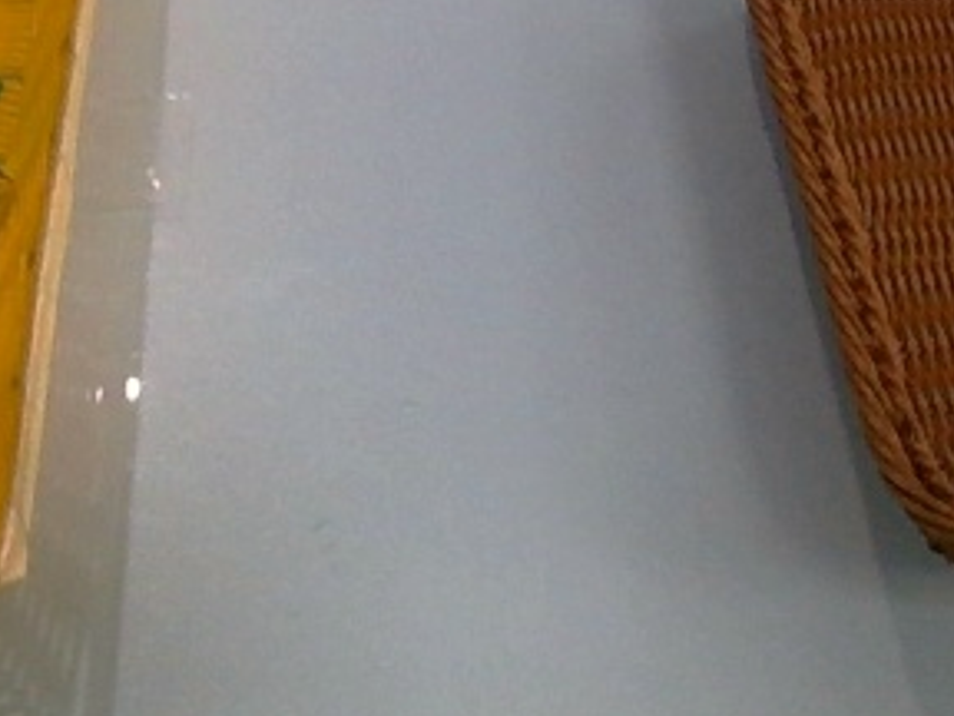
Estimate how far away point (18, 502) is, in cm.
35.9
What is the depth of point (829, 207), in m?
0.423
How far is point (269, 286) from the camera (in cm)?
49.0
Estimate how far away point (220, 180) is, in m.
0.523
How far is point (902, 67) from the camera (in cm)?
53.4
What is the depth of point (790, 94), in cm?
45.7
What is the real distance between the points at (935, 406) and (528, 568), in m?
0.147
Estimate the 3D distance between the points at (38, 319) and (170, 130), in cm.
15.4
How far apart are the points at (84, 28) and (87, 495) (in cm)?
16.8
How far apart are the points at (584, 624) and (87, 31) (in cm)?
26.9
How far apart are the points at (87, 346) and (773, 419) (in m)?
0.247
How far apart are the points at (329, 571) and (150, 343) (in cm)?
11.8
